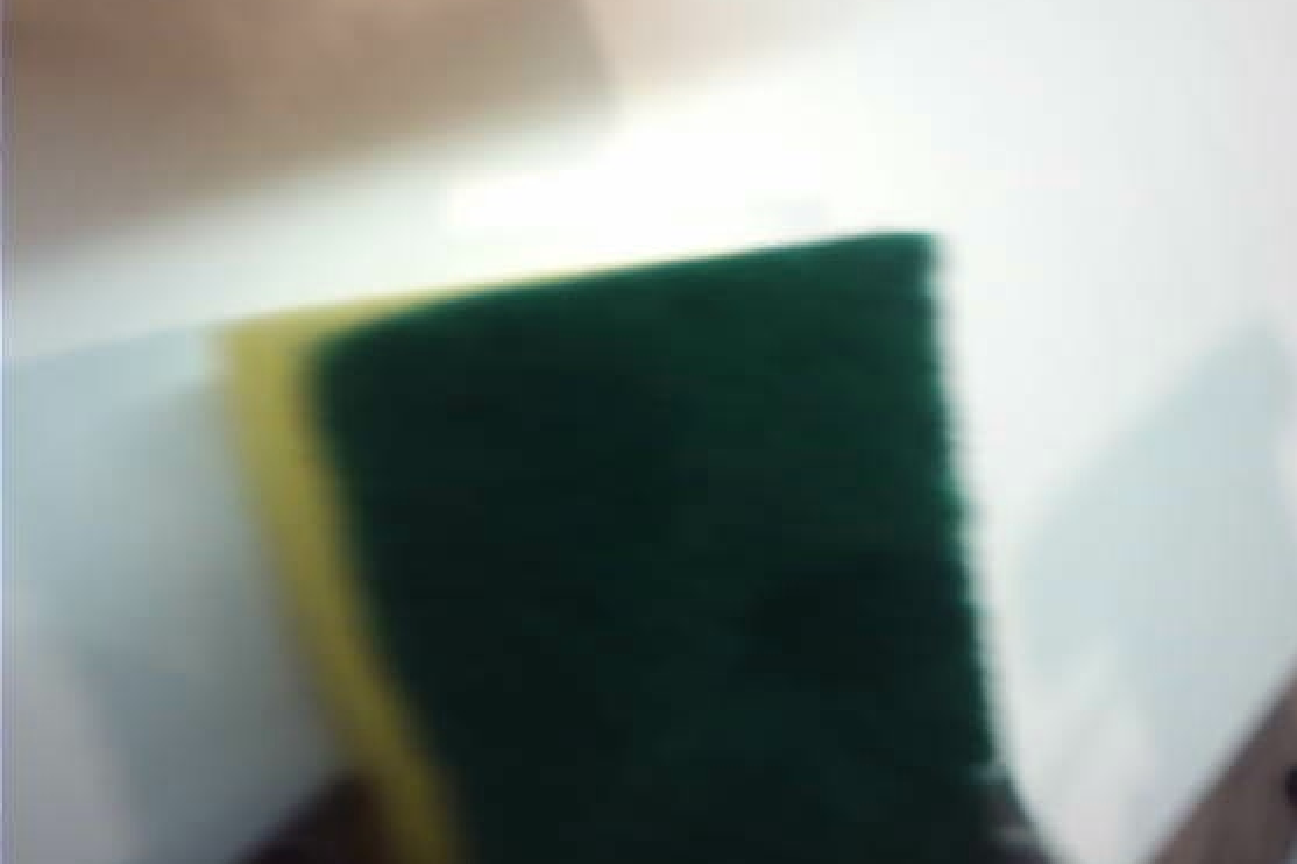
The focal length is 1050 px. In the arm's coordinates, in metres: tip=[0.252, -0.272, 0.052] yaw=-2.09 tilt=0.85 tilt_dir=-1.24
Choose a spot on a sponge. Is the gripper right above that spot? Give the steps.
Sponge: pixel (653, 581)
Spot straight below the gripper: (634, 806)
Gap right in the image ≈ 0.000 m
Gap up in the image ≈ 0.021 m
Image right, in the arm's axes = (cos(yaw), sin(yaw)) = (cos(-2.09), sin(-2.09)) = (-0.496, -0.868)
Image up, in the arm's axes = (-sin(yaw), cos(yaw)) = (0.868, -0.496)
Move = gap right × image right + gap up × image up = 0.000 × (-0.496, -0.868) + 0.021 × (0.868, -0.496) = (0.018, -0.010) m
Target = tip + move = (0.252, -0.272) + (0.018, -0.010) = (0.270, -0.282) m
Length of the move = √(0.018² + (-0.010)²) = 0.021 m
Lined up (within 0.02 m)? 0.021 ≥ 0.02, so no
